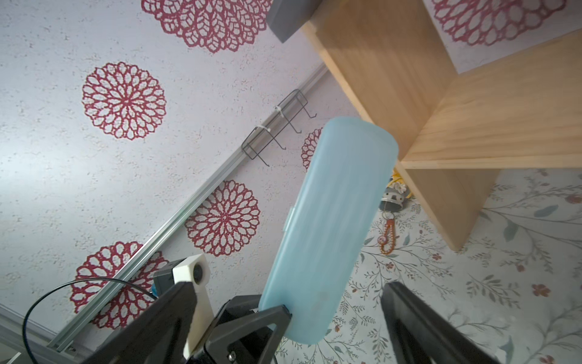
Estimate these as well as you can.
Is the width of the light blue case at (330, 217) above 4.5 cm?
yes

